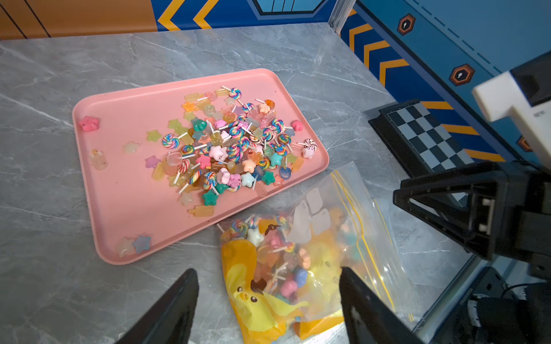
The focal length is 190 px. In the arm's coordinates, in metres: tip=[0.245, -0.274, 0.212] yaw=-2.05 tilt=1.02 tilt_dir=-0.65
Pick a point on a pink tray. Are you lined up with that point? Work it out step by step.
Pink tray: pixel (119, 190)
Spot straight below the gripper: (237, 284)
Gap right in the picture ≈ -0.167 m
Gap up in the picture ≈ 0.109 m
Picture right, in the arm's axes = (cos(yaw), sin(yaw)) = (cos(-2.05), sin(-2.05)) = (-0.461, -0.887)
Picture up, in the arm's axes = (-sin(yaw), cos(yaw)) = (0.887, -0.461)
Move = gap right × picture right + gap up × picture up = -0.167 × (-0.461, -0.887) + 0.109 × (0.887, -0.461) = (0.174, 0.098) m
Goal = tip + move = (0.245, -0.274) + (0.174, 0.098) = (0.419, -0.176) m
Length of the move = √(0.174² + 0.098²) = 0.200 m
Lined up (within 0.02 m)? 0.200 ≥ 0.02, so no
